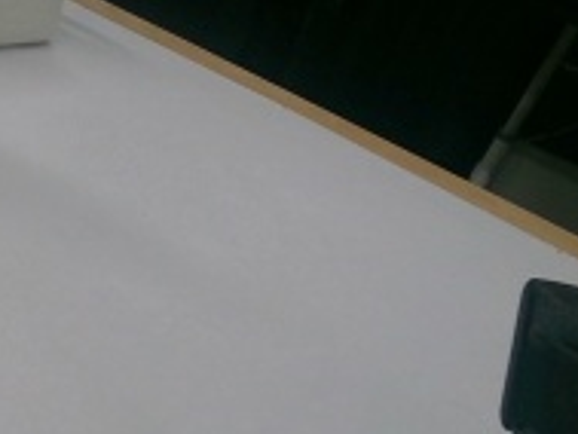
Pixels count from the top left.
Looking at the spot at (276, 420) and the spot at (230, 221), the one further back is the spot at (230, 221).
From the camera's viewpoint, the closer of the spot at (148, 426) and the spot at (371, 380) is the spot at (148, 426).
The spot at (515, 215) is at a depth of 52.1 cm.
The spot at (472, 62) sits 181.2 cm from the camera.
